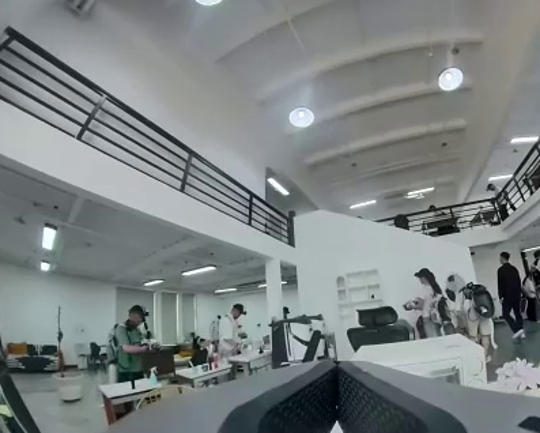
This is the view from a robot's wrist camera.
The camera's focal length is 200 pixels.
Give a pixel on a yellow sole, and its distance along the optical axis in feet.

This image doesn't seem to have a yellow sole in it.

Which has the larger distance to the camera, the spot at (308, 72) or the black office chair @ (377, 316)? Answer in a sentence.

The farther one is the spot at (308, 72).

